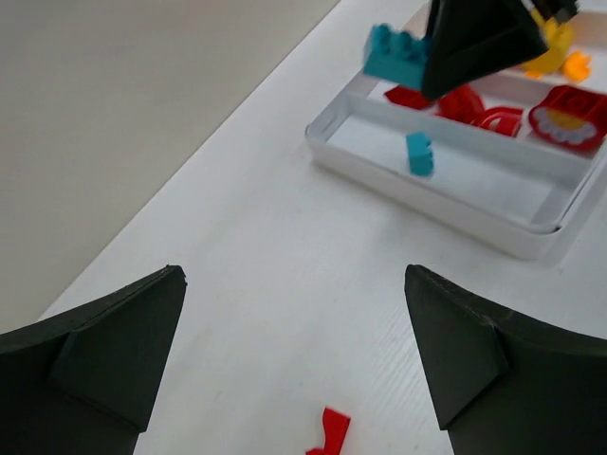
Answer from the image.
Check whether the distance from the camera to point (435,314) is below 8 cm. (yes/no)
no

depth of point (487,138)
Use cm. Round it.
35 cm

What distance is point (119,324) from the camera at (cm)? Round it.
10 cm

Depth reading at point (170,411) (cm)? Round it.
35 cm

